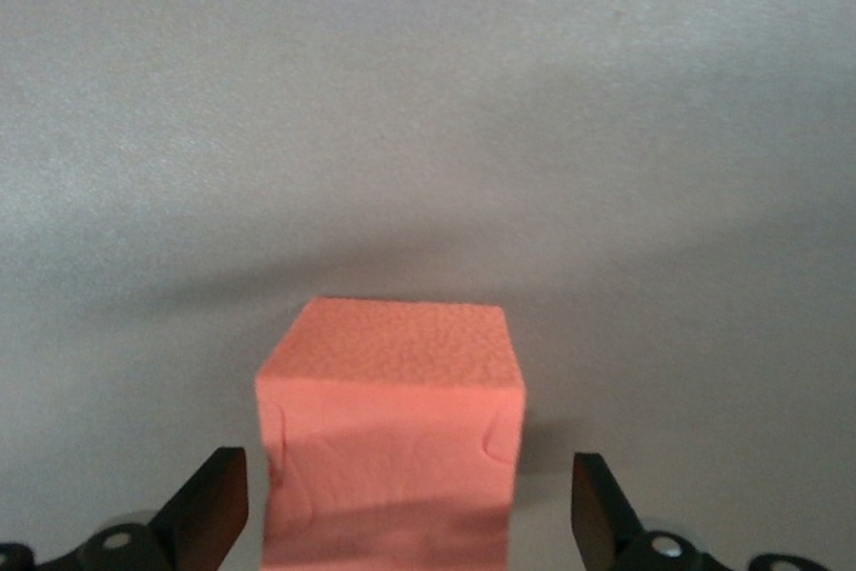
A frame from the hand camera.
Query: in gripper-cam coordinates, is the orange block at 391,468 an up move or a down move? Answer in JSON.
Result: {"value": "up"}
